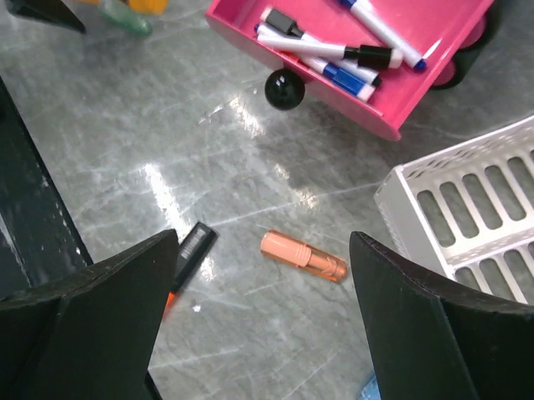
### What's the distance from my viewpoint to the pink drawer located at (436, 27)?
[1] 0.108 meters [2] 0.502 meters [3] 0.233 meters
[3] 0.233 meters

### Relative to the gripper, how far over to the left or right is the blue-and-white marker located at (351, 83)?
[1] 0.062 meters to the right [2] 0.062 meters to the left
[1] 0.062 meters to the right

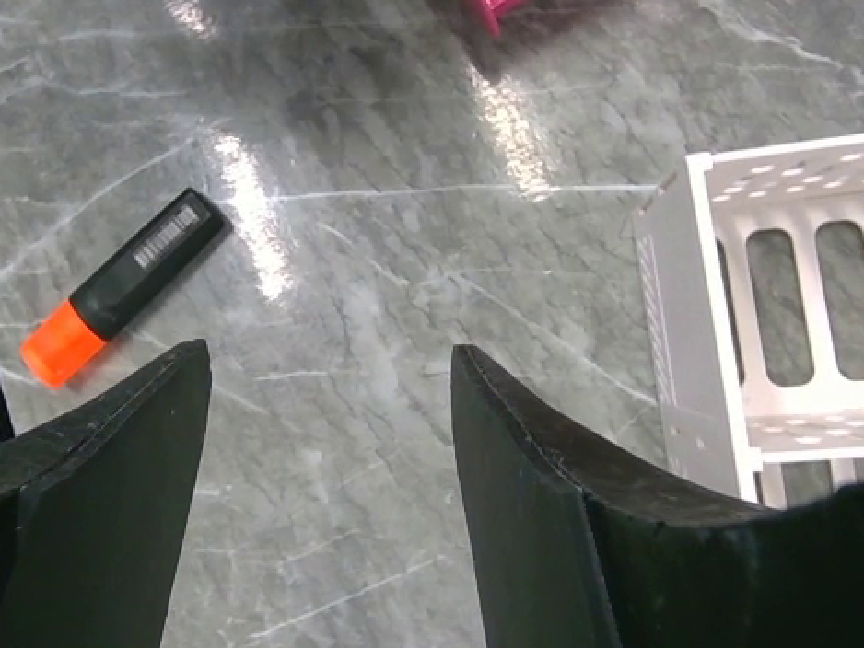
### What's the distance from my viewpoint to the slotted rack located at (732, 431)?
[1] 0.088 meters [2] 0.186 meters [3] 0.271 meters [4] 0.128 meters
[2] 0.186 meters

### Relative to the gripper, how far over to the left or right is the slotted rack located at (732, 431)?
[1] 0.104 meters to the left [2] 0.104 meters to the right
[2] 0.104 meters to the right

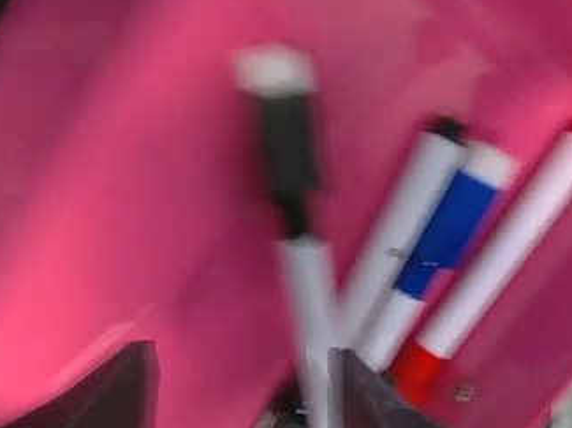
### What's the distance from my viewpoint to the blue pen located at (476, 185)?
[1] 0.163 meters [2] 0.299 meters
[1] 0.163 meters

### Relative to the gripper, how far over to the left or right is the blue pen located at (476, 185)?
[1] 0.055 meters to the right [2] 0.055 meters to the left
[1] 0.055 meters to the right

